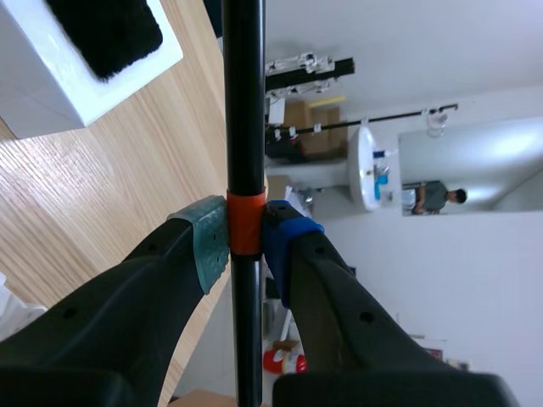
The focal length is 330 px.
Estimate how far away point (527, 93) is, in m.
1.988
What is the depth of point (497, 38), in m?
1.611
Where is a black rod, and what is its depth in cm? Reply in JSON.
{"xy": [244, 102], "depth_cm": 9.4}
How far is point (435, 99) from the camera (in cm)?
217.0
